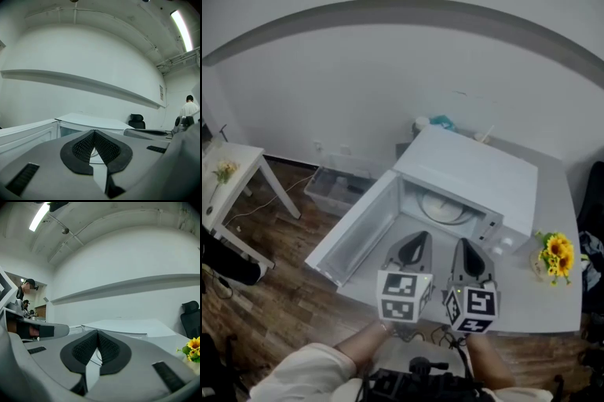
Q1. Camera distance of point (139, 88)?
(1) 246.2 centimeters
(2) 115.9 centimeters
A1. 2

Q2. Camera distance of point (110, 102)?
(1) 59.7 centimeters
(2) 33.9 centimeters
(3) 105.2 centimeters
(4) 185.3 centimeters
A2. 3

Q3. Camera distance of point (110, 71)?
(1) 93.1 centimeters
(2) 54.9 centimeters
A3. 1

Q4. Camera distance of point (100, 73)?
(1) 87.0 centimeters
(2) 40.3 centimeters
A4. 1

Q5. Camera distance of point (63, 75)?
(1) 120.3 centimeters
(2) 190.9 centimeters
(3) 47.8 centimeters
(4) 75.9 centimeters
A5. 4

